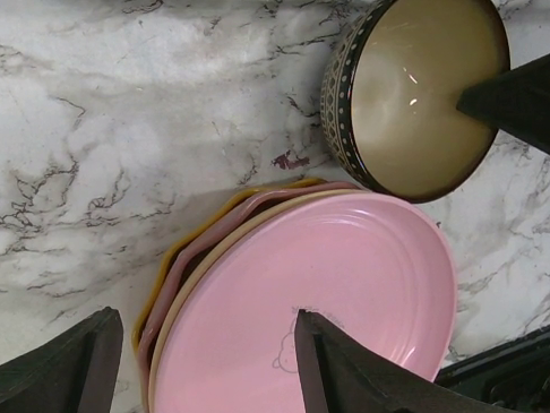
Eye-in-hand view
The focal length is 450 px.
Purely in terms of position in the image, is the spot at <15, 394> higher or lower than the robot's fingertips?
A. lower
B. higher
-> A.
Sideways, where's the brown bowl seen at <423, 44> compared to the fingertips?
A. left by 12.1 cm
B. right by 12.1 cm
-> B.
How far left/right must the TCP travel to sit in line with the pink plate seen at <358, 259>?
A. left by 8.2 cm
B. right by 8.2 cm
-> B.
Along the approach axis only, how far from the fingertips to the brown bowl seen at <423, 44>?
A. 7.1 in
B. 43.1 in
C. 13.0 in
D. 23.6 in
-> A.
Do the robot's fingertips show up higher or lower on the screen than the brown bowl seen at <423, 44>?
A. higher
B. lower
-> B.
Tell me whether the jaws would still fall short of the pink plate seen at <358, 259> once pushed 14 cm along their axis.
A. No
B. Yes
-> A.
